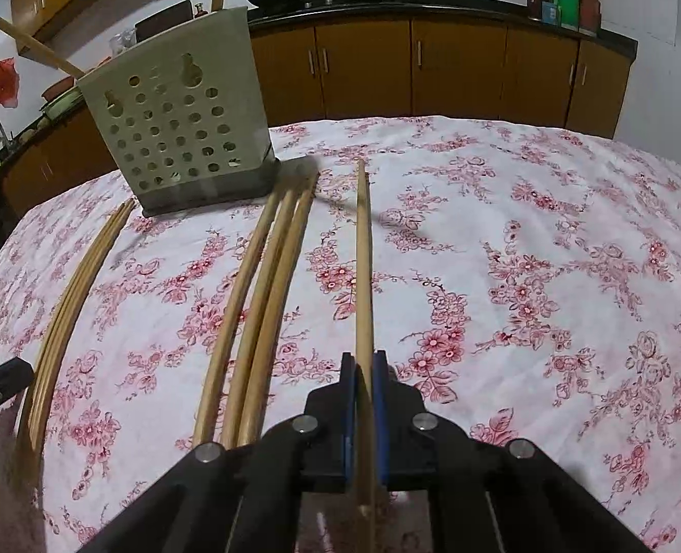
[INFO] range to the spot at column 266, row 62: 42 inches.
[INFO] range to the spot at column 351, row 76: 44 inches.
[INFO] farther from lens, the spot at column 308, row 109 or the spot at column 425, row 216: The spot at column 308, row 109.
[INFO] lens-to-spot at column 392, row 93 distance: 46 inches.
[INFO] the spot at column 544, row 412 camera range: 4 inches.
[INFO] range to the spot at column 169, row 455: 4 inches.
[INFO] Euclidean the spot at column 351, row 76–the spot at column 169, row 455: 54 inches.
